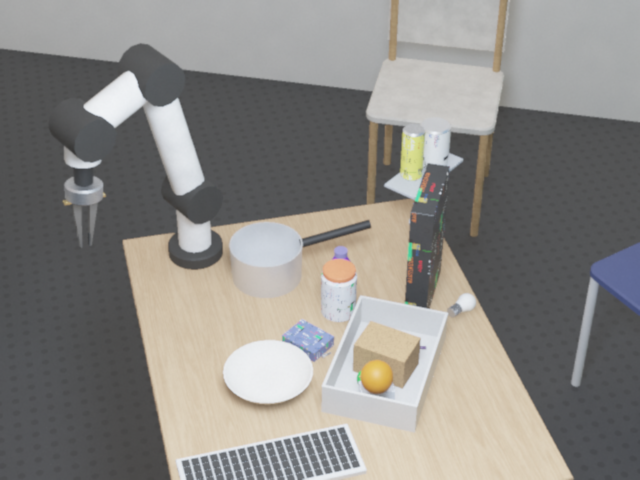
Operator: 8 m: is the spot at pixel (171,213) farther than that from the camera?
Robot: No.
Operator: Guess how far the spot at pixel (47,65) is from the lens. Report lengths in metres. Tell me briefly.
Robot: Estimated at 5.37 m.
Operator: Work out how far the can at (412,152) is from the camera's viewpoint. Report lengths in metres. Tell me briefly.
Robot: Approximately 2.91 m.
Operator: how far is the spot at pixel (304,394) from the can at (412,152) in real life
Report lengths in metres. Tell me briefly.
Robot: Somewhere around 0.66 m.
